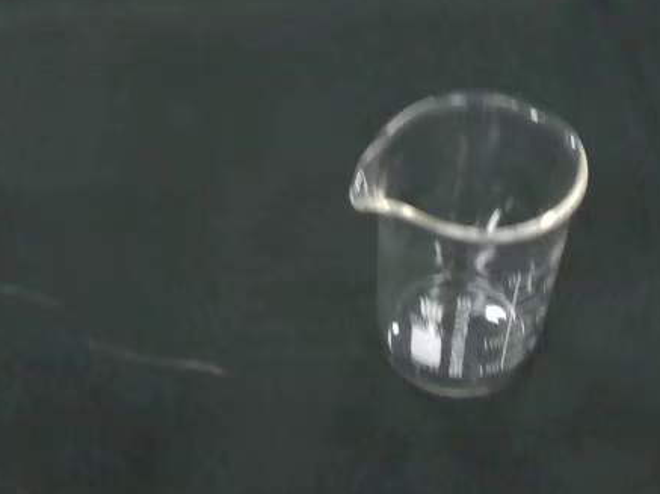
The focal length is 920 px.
- Which is farther away in this picture, the spot at pixel (x=462, y=85) or the spot at pixel (x=408, y=185)?
- The spot at pixel (x=462, y=85)
- Quick one: how much further out is the spot at pixel (x=163, y=21) than the spot at pixel (x=609, y=484)?
- 0.19 meters
- How far away does the spot at pixel (x=523, y=302) sit from the point where this was shot?
- 0.32 meters
- What's the range from the camera to the spot at pixel (x=597, y=298)?
- 0.38 meters
- Next, the distance between the spot at pixel (x=609, y=484) and the spot at pixel (x=163, y=21).
- 0.34 meters
